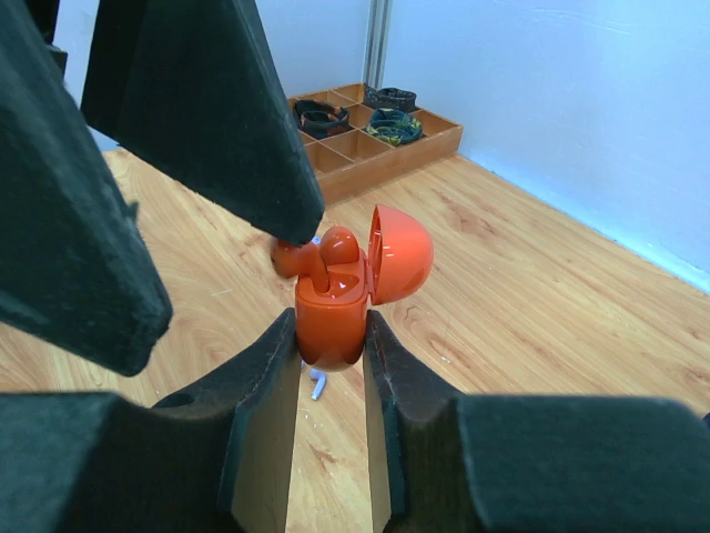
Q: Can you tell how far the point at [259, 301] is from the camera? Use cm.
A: Estimated at 44.7 cm.
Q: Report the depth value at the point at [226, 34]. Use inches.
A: The depth is 4.0 in.
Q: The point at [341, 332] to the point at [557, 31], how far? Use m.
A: I'd say 0.657 m.
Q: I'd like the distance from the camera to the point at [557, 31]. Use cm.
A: Roughly 59.5 cm.
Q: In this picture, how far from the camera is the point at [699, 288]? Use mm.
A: 536 mm or so.
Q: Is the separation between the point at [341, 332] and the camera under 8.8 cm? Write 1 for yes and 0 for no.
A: 0
